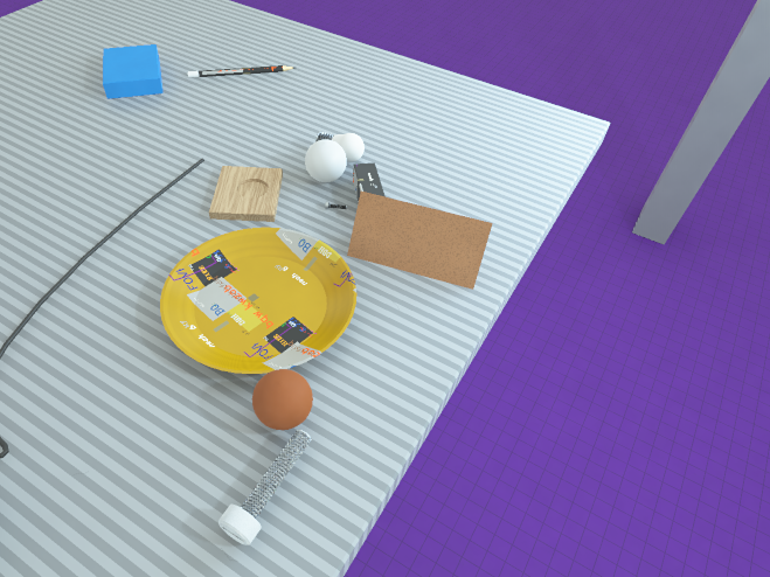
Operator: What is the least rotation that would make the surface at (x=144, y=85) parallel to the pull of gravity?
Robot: Approximately 1°.
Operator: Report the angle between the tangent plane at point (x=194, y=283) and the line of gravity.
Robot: Approximately 60°.
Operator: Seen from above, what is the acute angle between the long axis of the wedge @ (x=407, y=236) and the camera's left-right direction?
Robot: Approximately 17°.
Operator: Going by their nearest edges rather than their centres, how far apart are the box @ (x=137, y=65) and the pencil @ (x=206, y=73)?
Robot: Approximately 31 mm.
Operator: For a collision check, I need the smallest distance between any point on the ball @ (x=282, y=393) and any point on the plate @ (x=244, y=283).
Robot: Approximately 5 mm.
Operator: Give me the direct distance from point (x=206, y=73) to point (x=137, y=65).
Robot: Approximately 77 mm.
